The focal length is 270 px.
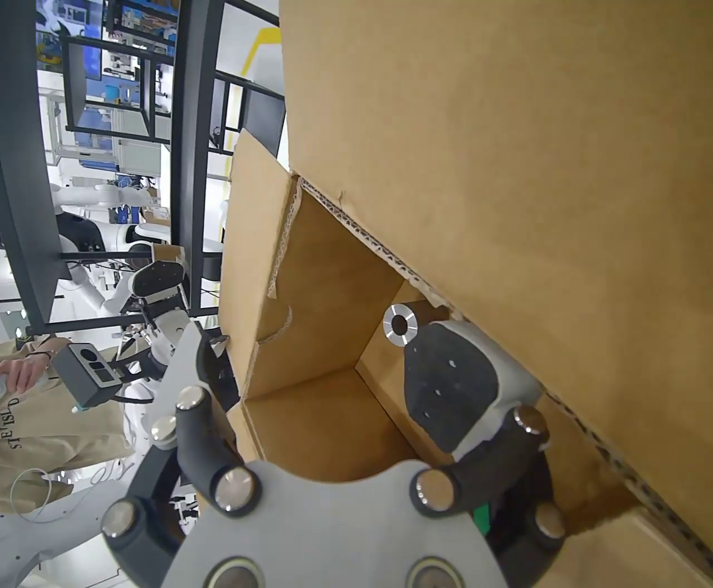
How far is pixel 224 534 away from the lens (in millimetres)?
61

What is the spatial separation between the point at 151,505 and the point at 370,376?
30.7cm

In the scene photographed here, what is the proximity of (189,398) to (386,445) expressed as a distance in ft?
0.931

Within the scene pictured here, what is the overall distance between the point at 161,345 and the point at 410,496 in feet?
1.255

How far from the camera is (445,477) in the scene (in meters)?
0.064

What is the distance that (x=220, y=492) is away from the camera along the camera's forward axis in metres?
0.063

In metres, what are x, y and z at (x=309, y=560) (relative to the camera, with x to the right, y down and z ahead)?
(-0.007, 0.057, 0.058)

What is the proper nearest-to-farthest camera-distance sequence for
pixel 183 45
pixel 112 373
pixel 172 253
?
pixel 112 373, pixel 183 45, pixel 172 253

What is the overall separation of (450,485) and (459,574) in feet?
0.057

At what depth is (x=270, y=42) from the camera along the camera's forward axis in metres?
1.665

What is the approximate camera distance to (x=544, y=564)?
6.2cm

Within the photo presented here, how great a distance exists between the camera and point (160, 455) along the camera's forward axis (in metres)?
0.081

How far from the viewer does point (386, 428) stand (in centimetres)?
32.8

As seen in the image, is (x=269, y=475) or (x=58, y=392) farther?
(x=58, y=392)

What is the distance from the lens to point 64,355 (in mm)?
285

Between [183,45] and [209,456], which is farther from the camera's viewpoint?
[183,45]

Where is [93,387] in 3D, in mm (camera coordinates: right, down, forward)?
(-261, 95, 282)

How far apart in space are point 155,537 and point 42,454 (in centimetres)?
96.6

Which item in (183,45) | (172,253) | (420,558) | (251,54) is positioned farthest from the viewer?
(251,54)

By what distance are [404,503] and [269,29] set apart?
2478 millimetres

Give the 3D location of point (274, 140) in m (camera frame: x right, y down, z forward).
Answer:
(-0.439, -0.997, 1.712)

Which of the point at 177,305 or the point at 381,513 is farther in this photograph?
the point at 177,305

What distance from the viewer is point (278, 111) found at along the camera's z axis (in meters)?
1.645
